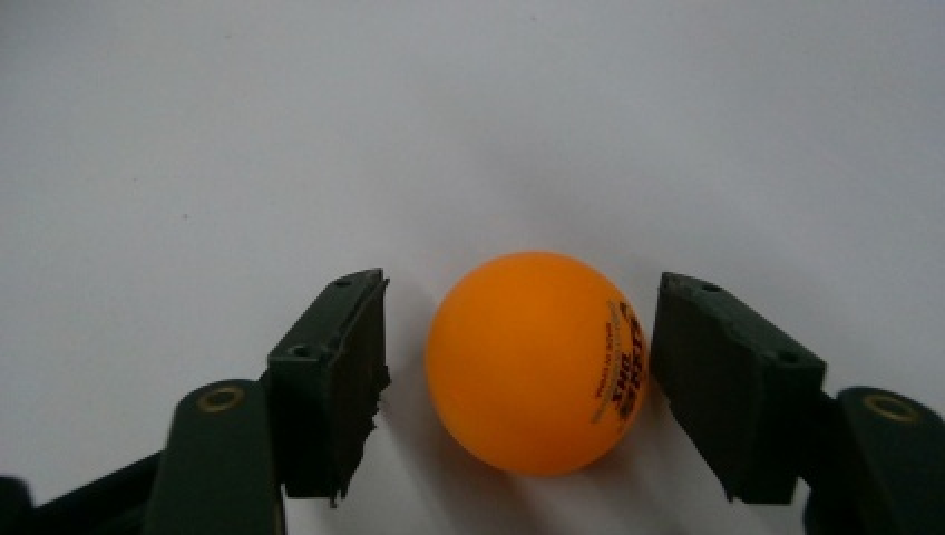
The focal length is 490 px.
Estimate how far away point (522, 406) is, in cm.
7.4
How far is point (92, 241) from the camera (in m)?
0.13
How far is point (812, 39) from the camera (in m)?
0.15
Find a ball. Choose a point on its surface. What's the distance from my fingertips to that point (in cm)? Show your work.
Where the fingertips would meet: at (510, 295), depth ≈ 11.2 cm
Ball: at (538, 362), depth ≈ 7.4 cm
Forward = object depth - fingertip depth = 7.4 - 11.2 = -3.8 cm
Right of the fingertips ≈ 0.1 cm
Down from the fingertips ≈ 0.8 cm
Total distance = sqrt(forward^2 + right^2 + down^2) = sqrt((-3.8)^2 + 0.1^2 + 0.8^2) = 3.9 cm
